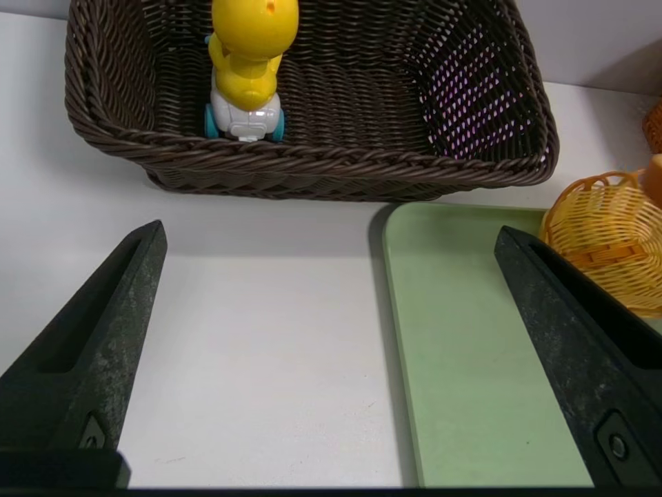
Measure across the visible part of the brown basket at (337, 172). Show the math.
True span ≈ 29.9 cm
Edge pixels: (64, 101), (548, 101)
Span in the image = 548 − 64 = 484 px
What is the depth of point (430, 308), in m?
0.330
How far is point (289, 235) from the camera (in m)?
0.334
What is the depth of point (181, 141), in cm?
22.8
